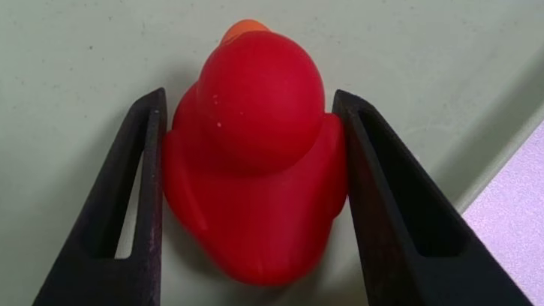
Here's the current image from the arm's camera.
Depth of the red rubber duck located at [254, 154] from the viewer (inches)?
3.7 in
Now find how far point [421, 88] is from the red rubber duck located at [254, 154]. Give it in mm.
68 mm
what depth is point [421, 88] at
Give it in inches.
5.6 in
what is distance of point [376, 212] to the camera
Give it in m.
0.092 m
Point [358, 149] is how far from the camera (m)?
0.102 m
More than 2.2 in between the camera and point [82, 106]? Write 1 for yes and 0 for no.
1
